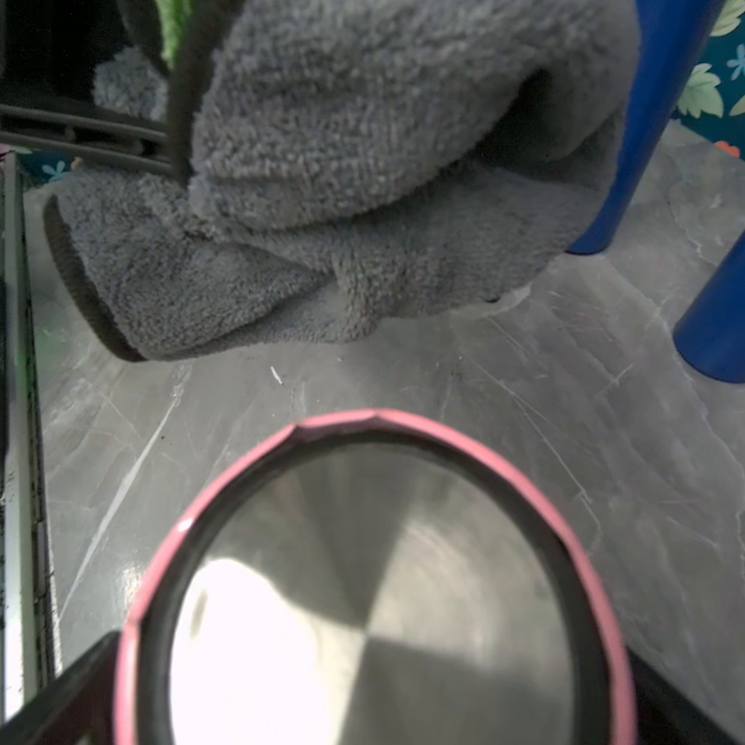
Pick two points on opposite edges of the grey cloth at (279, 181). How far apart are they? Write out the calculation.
True size ≈ 14.2 cm
Edge pixels: (62, 181), (612, 181)
Size in pixels = 612 − 62 = 550 px
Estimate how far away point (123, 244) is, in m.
0.12
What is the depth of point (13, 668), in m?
0.26
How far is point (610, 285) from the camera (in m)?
0.39
